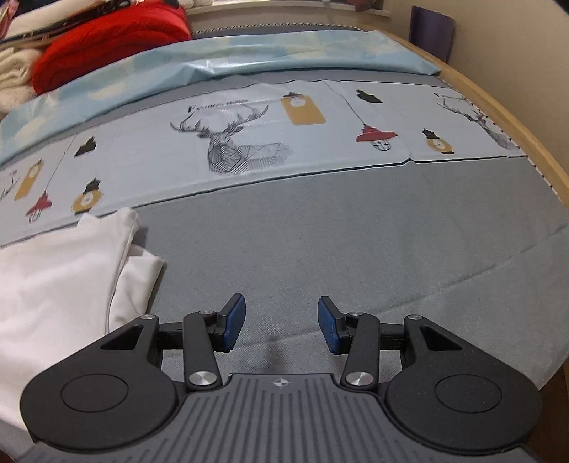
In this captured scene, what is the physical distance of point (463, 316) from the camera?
22.6 centimetres

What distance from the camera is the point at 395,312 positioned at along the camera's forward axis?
0.234m

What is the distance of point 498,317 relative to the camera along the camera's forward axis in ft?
0.724

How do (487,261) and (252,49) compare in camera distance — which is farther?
(252,49)

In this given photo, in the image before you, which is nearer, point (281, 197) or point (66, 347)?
point (66, 347)

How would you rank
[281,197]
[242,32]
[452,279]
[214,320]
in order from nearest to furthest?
[214,320] < [452,279] < [281,197] < [242,32]

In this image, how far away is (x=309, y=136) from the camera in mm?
395

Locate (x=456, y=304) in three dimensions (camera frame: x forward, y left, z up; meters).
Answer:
(0.235, -0.183, -0.067)

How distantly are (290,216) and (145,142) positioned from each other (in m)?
0.309

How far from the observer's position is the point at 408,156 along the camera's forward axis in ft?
1.224

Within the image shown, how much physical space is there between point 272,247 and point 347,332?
18.8 centimetres

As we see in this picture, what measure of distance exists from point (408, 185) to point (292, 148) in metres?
0.176

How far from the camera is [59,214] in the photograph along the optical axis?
1.019 ft

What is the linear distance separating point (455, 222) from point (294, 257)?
22.2cm

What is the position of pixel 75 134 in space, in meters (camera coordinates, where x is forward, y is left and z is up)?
(0.454, 0.497, 0.252)

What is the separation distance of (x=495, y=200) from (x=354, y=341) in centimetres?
41.5

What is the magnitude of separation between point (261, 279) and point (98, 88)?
75.8cm

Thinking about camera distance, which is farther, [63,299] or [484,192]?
[484,192]

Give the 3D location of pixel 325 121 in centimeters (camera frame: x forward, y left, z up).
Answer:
(42.4, -7.2, 20.5)

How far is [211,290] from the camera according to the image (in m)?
0.248

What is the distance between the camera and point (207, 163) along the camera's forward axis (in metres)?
0.360

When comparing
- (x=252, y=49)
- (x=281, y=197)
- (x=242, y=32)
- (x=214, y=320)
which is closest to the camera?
(x=214, y=320)

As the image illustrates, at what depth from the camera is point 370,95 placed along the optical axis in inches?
19.65
